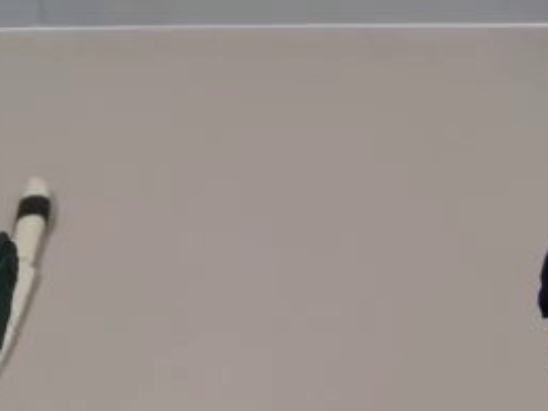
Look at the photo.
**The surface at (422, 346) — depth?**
39.5 cm

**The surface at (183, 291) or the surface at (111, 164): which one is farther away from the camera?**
The surface at (111, 164)

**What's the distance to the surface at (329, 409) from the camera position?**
35.9 cm

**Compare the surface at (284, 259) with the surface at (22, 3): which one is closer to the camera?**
The surface at (284, 259)

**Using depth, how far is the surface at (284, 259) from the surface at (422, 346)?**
10.4 cm

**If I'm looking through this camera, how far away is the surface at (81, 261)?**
44.1 cm

